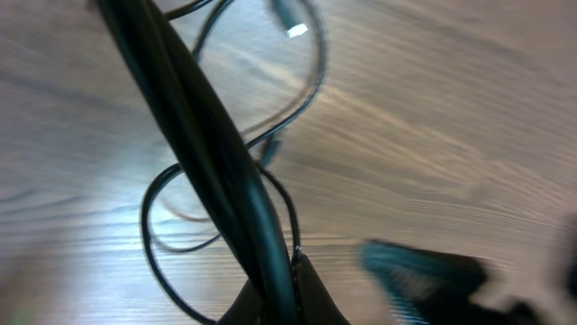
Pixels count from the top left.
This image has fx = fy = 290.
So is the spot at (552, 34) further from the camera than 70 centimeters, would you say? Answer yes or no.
no
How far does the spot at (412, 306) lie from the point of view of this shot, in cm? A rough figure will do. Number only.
19
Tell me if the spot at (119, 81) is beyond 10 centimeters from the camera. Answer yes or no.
yes
